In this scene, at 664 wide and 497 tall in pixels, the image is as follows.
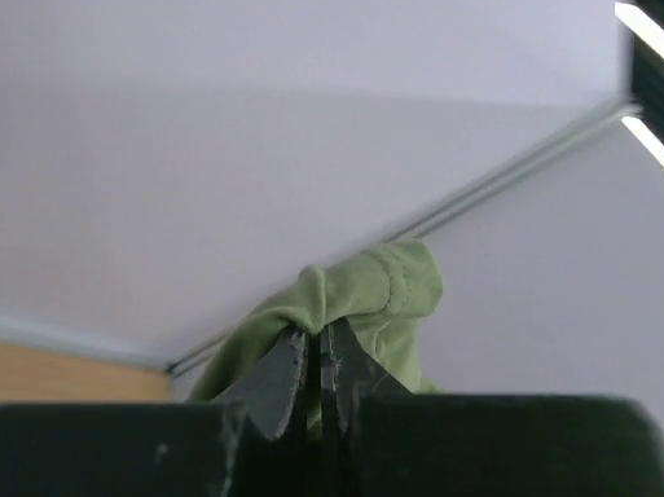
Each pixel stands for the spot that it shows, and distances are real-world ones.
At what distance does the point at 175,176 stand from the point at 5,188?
0.571 ft

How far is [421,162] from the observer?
748 mm

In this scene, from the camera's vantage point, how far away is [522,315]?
763 mm

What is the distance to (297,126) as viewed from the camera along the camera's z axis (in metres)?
0.605

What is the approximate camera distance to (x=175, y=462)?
0.031 meters

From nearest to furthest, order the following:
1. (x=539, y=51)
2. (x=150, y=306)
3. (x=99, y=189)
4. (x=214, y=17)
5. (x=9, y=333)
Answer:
(x=214, y=17) → (x=99, y=189) → (x=539, y=51) → (x=9, y=333) → (x=150, y=306)

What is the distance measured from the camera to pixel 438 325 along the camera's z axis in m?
0.816

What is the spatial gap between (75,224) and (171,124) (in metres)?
0.182

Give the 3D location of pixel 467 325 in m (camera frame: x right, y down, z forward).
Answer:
(0.213, 0.121, 0.794)

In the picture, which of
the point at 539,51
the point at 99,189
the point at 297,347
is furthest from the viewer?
the point at 539,51

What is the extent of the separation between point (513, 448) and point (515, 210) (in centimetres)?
83.9

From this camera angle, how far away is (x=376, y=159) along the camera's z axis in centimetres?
70.5

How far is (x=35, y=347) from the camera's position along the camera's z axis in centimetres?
75.6

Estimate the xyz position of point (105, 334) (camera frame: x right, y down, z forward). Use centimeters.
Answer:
(-36.8, 14.0, 81.8)

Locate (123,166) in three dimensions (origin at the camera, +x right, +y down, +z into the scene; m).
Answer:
(-0.230, -0.090, 0.559)

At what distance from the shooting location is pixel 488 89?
2.205ft

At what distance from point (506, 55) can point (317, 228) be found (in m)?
0.356

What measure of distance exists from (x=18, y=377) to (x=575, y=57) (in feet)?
2.902

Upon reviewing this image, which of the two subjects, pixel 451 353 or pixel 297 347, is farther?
pixel 451 353

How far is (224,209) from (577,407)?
0.666 m

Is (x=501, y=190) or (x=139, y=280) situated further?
(x=501, y=190)

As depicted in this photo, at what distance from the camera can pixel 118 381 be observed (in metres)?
0.870
